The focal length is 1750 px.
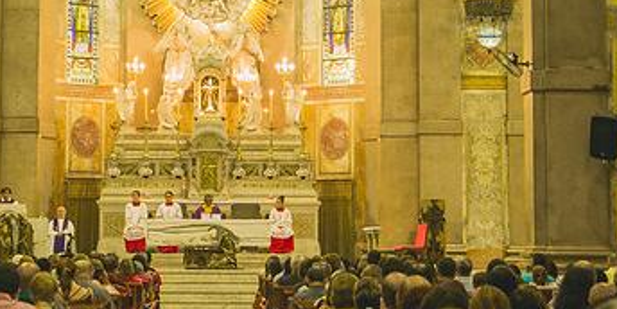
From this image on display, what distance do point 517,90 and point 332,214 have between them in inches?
380

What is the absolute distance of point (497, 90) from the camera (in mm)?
36294

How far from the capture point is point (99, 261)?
26525mm

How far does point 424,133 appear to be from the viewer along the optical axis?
3614 cm

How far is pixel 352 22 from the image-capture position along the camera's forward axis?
4606 cm

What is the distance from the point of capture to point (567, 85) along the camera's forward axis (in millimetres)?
25518

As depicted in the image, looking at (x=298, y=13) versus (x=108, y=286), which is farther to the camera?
(x=298, y=13)

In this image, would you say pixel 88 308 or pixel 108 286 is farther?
pixel 108 286

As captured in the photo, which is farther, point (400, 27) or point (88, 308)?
point (400, 27)

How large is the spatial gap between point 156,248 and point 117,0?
33.6ft

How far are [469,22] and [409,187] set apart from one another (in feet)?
12.0

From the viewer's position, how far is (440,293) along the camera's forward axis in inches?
417

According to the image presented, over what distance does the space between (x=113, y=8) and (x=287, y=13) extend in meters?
4.72

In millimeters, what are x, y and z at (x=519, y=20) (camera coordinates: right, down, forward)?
(4237, -2690, 35353)

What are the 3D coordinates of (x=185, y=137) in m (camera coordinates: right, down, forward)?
(-3.13, -0.43, 44.61)

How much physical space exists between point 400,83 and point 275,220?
4.56 m

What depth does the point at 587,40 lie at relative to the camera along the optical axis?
1011 inches

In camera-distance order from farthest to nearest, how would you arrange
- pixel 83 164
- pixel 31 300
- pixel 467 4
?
pixel 83 164 > pixel 467 4 > pixel 31 300

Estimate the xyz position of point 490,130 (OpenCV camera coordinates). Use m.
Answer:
(3.73, -0.50, 36.10)

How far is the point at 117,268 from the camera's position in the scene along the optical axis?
27867 mm

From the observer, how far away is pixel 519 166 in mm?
35831

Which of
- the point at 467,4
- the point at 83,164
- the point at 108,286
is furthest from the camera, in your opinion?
the point at 83,164

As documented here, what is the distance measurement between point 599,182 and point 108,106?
22820 millimetres
